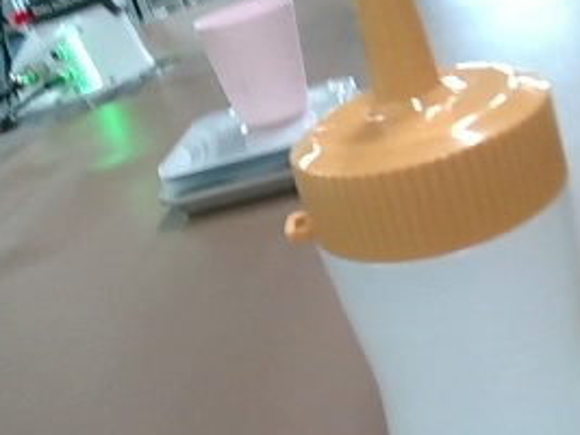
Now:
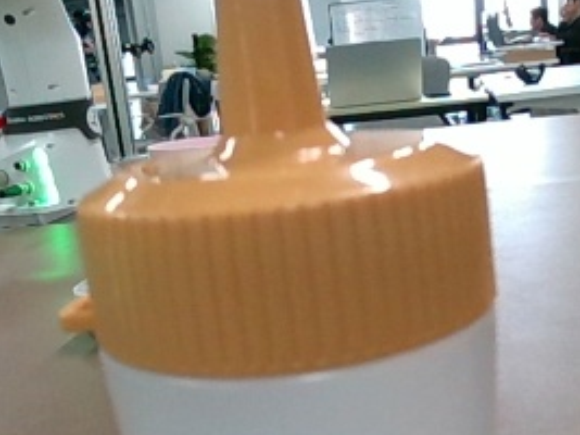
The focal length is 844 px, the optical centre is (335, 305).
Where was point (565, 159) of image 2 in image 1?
out of view
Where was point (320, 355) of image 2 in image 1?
[475, 239]
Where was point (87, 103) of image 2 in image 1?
out of view
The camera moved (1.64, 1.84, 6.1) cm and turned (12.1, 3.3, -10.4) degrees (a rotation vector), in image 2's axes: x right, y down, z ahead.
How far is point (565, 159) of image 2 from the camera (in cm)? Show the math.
Same point in image 1: out of view, so can't triangulate
Depth ≈ 113.7 cm
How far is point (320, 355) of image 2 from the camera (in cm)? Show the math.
Same point in image 1: (475, 239)
Lens distortion: small
Without the rotation = (475, 239) rotated by (-12.1, -3.3, 10.4) degrees = (420, 439)
Parallax in x = 420 - 320 = 100 px
Pixels from centre = 420 - 335 = 85 px
Depth = (focal length × move right - pixels from centre × move ahead) / parallax = (844 × 1.64 - 85 × 6.1) / 100 = (1384.16 - 518.5) / 100 = 865.66 / 100 = 8.7 cm
